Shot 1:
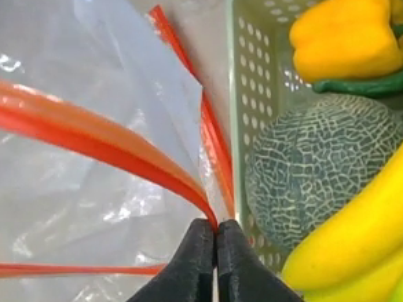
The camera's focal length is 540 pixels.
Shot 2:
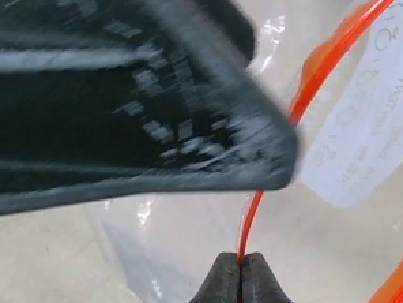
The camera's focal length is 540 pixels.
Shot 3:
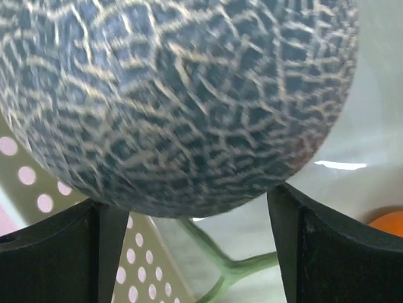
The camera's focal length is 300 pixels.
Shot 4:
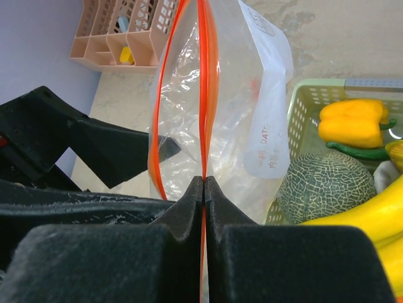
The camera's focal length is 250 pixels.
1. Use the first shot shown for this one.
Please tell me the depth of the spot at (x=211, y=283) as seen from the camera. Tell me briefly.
About 10.2cm.
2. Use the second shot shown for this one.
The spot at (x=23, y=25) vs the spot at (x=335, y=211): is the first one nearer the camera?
Yes
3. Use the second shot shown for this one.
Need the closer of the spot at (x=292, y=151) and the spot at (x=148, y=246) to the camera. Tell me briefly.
The spot at (x=292, y=151), by the look of it.
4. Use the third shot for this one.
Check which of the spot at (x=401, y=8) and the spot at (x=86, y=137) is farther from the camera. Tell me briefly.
The spot at (x=401, y=8) is further away.
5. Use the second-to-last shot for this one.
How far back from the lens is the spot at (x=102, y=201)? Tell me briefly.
Around 8.9cm.
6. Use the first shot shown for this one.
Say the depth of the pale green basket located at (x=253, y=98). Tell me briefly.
Maybe 41.9cm.
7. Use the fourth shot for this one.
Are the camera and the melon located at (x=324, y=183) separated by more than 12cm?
Yes
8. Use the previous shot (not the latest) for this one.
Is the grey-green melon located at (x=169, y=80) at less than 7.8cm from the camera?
Yes
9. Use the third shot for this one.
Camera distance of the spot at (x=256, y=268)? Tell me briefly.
Close to 21.9cm.
